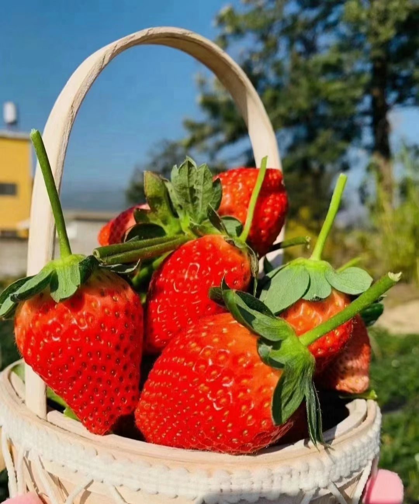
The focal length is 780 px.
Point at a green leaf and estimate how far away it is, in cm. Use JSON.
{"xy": [255, 315], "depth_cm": 22.9}
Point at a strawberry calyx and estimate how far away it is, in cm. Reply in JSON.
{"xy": [292, 347], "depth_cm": 22.9}
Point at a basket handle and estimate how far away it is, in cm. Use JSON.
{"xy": [70, 111], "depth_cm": 25.8}
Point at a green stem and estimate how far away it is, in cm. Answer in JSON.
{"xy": [51, 193], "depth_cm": 23.7}
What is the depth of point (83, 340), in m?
0.238
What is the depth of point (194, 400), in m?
0.237
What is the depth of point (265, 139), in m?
0.345
